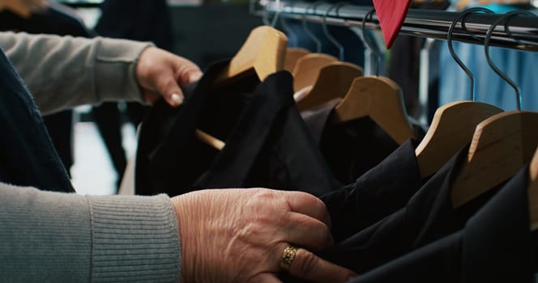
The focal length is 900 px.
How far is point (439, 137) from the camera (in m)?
0.968
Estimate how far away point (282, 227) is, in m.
0.933
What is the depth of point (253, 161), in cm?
114.4
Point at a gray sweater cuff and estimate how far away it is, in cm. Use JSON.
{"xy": [117, 69], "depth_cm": 147.9}
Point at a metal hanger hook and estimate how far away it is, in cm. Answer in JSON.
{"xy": [487, 50], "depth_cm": 94.7}
